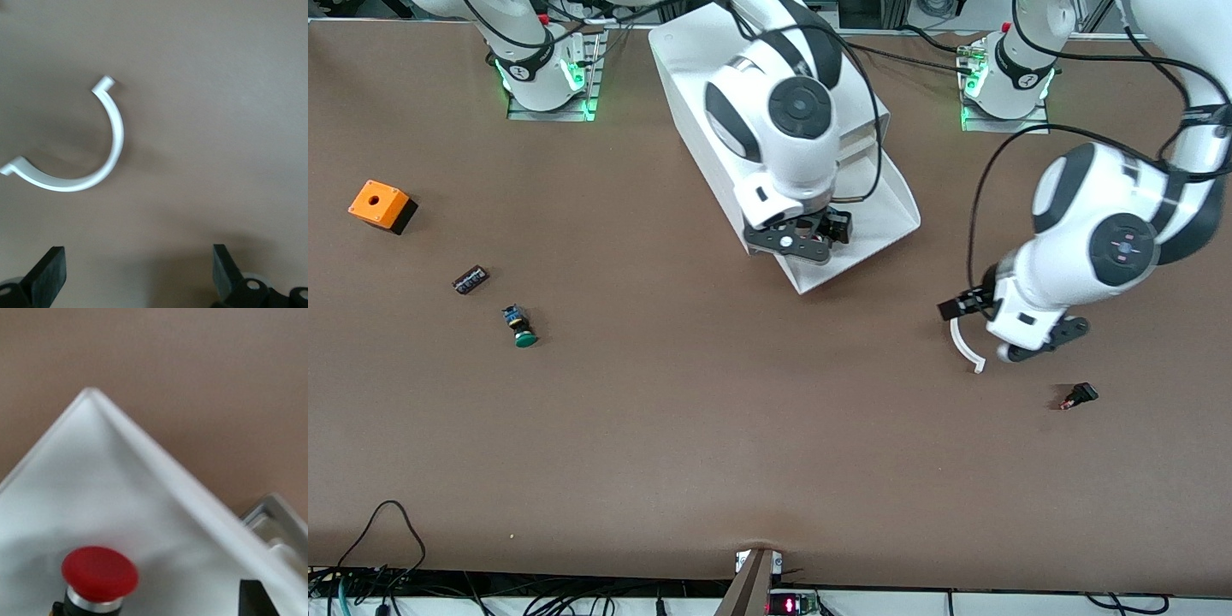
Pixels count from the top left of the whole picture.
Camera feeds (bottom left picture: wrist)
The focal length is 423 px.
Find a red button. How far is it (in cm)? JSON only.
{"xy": [99, 571], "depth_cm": 20.4}
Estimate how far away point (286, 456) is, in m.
0.367
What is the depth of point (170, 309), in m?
0.349
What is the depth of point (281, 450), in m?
0.367
